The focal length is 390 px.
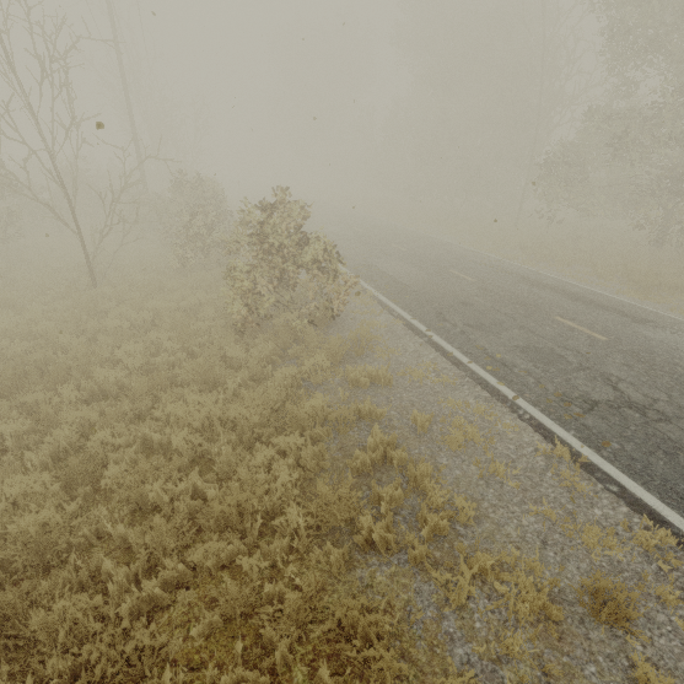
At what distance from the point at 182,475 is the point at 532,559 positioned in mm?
4619

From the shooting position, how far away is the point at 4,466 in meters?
5.43

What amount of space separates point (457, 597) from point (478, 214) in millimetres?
29771

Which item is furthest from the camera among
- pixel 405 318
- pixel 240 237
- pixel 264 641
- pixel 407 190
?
pixel 407 190

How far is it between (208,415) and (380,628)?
12.4 ft

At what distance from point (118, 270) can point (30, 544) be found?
11.9 metres

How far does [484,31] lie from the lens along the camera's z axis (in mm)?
26193

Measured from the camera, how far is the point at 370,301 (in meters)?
11.8

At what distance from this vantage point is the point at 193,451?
232 inches

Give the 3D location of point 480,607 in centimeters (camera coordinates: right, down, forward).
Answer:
(139, 266, 396)

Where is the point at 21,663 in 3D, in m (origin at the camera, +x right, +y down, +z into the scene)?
(-2.65, 2.66, 3.20)

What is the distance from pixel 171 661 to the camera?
11.8ft

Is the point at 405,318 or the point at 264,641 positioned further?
the point at 405,318

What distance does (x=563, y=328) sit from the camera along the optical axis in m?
9.87

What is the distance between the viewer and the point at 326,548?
4.54 meters

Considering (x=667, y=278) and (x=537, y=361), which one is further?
(x=667, y=278)

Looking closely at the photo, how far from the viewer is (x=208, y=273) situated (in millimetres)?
13935

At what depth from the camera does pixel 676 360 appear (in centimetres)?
842

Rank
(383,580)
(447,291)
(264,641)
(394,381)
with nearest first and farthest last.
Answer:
(264,641)
(383,580)
(394,381)
(447,291)

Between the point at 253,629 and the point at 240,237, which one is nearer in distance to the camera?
the point at 253,629

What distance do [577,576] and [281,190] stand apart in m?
8.66

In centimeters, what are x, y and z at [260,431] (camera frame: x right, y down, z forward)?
(-127, 140, 611)
